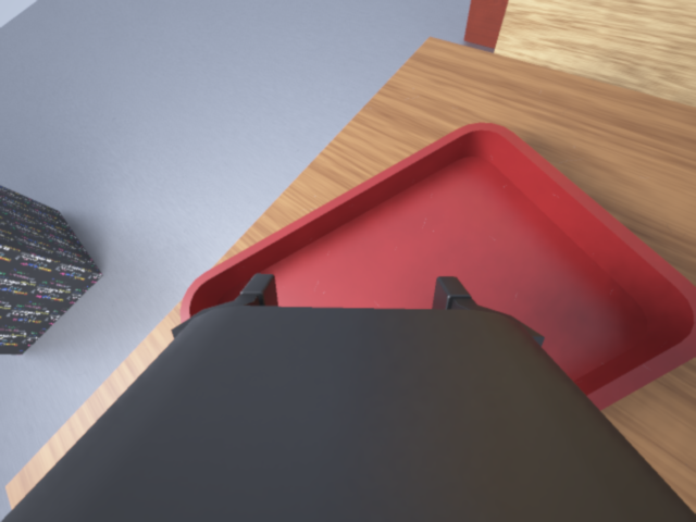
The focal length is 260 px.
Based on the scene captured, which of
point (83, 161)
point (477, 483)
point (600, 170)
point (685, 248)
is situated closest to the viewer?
point (477, 483)

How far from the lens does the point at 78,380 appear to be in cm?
94.0

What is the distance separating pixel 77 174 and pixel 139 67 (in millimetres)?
810

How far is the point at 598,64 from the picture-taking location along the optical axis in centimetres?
40.3

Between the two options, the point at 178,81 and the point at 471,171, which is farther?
the point at 178,81

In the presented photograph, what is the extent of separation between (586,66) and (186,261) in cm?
122.2

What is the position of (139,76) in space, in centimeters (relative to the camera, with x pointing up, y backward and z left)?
(112.9, -161.0, 127.6)

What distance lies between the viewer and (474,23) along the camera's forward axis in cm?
107.1

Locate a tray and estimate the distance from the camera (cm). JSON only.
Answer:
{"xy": [496, 250], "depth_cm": 19.3}

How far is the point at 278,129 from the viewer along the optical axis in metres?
1.190

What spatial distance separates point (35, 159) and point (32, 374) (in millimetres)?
1300

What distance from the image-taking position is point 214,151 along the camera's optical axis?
1226 millimetres

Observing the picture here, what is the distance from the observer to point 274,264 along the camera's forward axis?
0.227 m

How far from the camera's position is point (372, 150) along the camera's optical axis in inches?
9.98

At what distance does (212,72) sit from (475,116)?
1760mm

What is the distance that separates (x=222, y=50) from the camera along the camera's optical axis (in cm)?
152.4

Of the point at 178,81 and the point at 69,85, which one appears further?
the point at 69,85

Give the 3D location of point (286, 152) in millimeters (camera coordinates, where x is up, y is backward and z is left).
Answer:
(465, -1130, 264)
